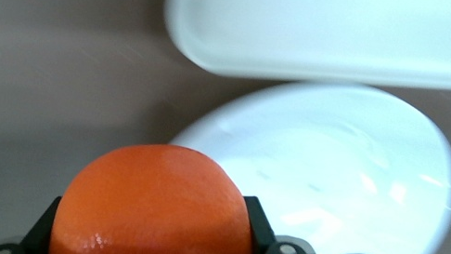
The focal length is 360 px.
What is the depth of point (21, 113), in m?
0.224
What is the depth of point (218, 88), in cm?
23.4
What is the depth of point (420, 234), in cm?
27.6
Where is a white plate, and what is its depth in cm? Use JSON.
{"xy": [350, 172], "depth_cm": 27.0}
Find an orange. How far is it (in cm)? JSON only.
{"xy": [152, 219], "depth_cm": 11.0}
